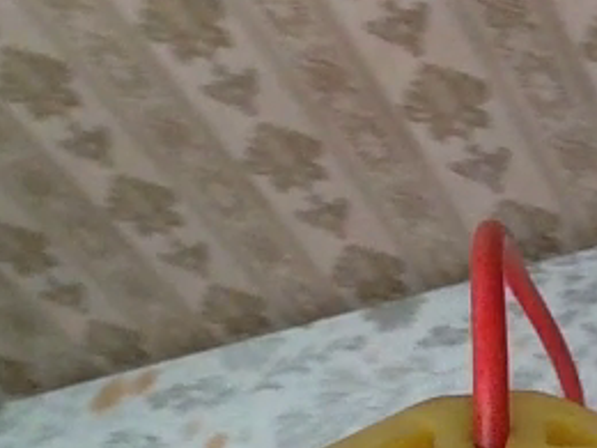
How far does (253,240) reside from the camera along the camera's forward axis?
0.784 metres

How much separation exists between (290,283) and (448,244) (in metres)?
0.152

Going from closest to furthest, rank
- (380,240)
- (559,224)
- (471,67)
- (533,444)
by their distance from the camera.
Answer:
(533,444) → (471,67) → (559,224) → (380,240)

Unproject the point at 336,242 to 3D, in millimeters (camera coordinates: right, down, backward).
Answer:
(33, 15, -764)

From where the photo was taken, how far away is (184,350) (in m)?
0.910

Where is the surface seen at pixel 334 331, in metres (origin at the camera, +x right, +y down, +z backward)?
(0.033, 0.090, -0.788)

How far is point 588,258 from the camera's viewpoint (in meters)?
0.674

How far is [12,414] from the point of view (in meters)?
0.980

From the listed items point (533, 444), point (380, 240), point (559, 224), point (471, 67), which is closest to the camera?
point (533, 444)

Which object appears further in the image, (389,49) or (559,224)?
(559,224)

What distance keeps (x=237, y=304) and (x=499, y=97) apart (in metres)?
0.334

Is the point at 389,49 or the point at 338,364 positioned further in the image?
the point at 338,364

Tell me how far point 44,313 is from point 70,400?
0.294ft

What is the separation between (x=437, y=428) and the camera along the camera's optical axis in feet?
0.278

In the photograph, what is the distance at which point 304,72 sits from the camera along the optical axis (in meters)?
0.650

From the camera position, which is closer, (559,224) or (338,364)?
(559,224)

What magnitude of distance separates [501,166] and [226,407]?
1.029 ft

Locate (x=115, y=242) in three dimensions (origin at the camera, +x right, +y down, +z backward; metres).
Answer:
(-0.152, 0.013, -0.823)

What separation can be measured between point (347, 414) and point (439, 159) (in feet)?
0.676

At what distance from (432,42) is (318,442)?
0.313 metres

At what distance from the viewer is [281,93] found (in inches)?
26.31

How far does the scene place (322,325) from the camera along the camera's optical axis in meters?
0.801

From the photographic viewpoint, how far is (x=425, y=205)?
2.339 ft
